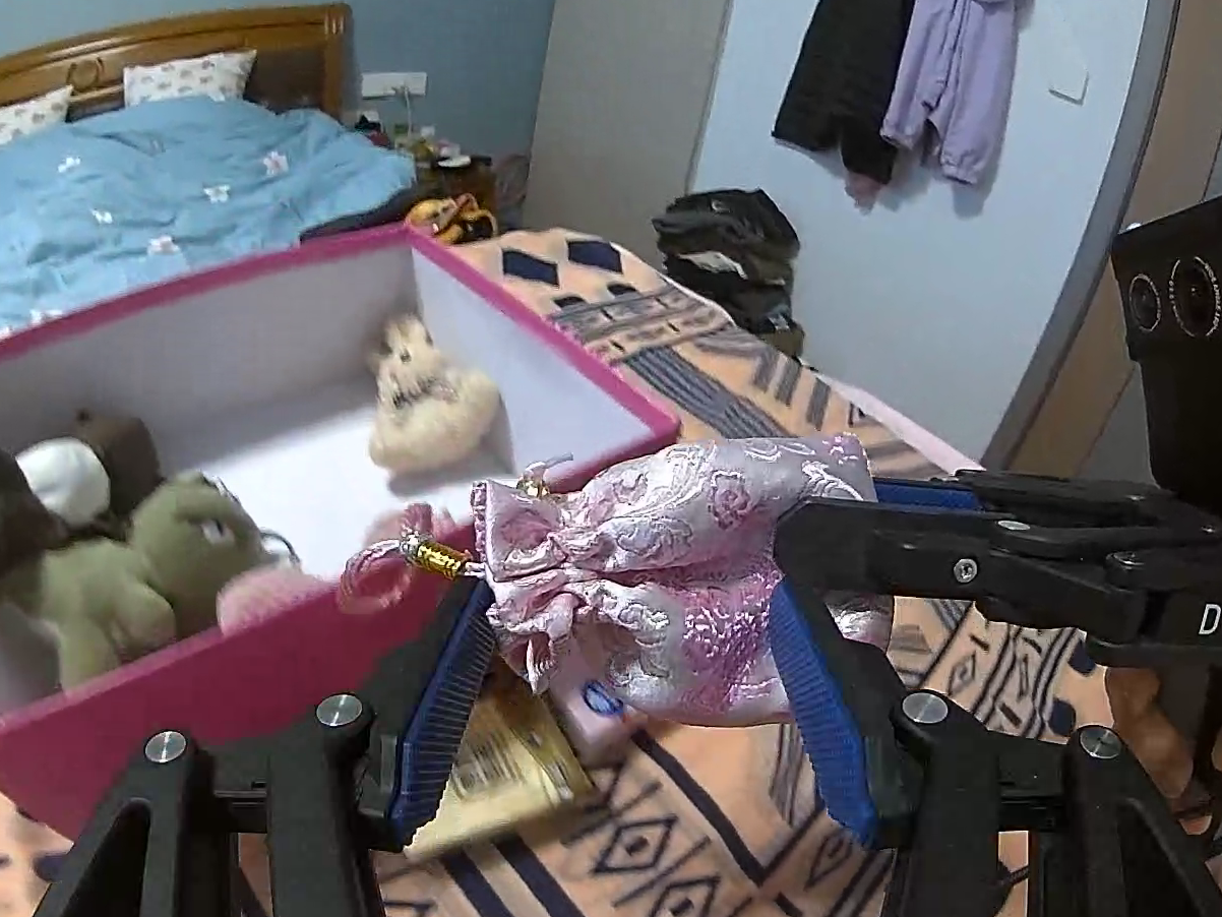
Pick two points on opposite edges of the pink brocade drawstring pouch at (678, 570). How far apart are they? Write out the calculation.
Real size ≈ 5.6 cm
Endpoints: (669, 447), (690, 724)
Apparent size = √((690 - 669)² + (724 - 447)²) = 278 px
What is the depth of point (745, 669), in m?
0.115
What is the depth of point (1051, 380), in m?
1.226
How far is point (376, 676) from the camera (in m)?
0.084
